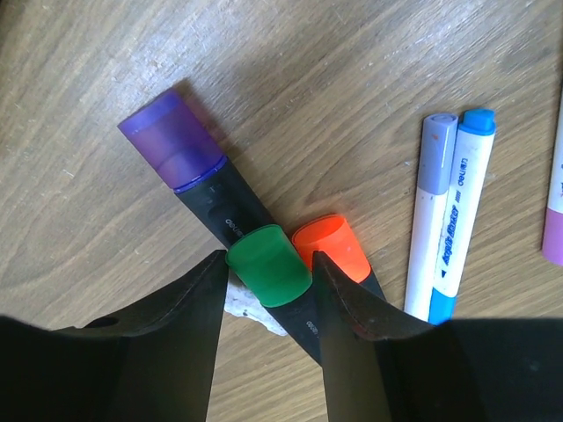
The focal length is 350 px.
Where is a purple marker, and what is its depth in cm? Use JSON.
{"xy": [164, 131], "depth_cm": 12.3}
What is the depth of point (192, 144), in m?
0.127
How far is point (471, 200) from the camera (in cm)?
14.2
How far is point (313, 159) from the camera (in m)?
0.145
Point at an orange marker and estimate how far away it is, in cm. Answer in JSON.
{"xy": [329, 233], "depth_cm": 14.8}
